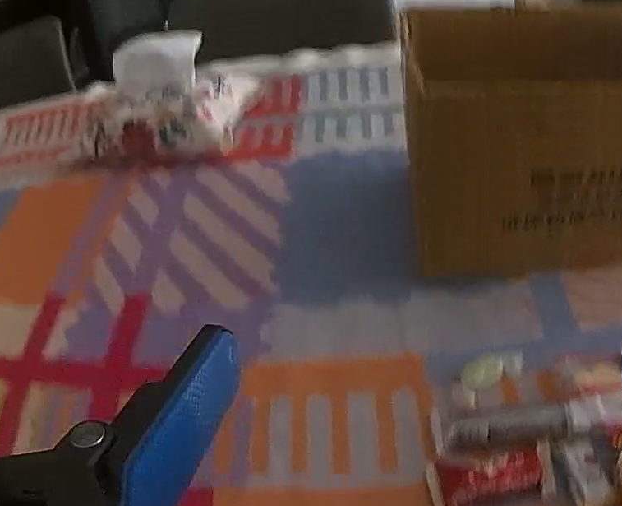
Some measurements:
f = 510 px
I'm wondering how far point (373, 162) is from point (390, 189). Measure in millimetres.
48 millimetres.

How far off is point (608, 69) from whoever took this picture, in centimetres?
34.9 centimetres.

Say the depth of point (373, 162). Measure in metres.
0.469 metres.

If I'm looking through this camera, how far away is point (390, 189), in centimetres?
43.3 centimetres.

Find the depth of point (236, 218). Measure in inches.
17.3 inches.

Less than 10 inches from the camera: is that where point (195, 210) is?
No.

